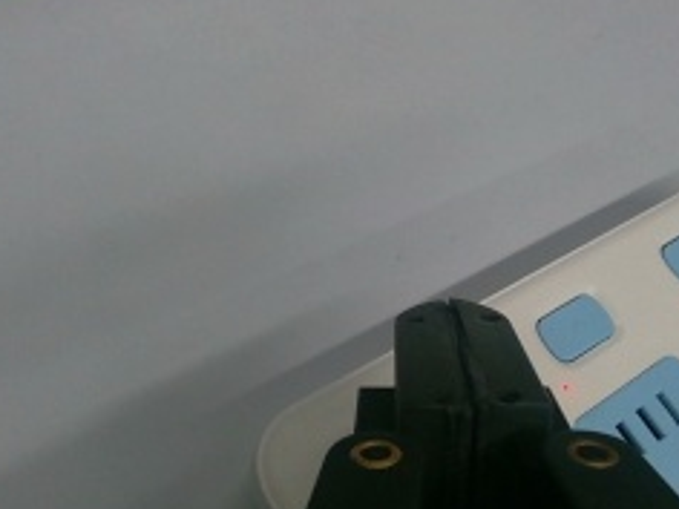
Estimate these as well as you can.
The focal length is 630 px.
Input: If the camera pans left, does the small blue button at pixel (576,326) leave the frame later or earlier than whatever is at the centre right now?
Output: earlier
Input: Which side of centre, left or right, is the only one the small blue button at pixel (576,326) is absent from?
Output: left
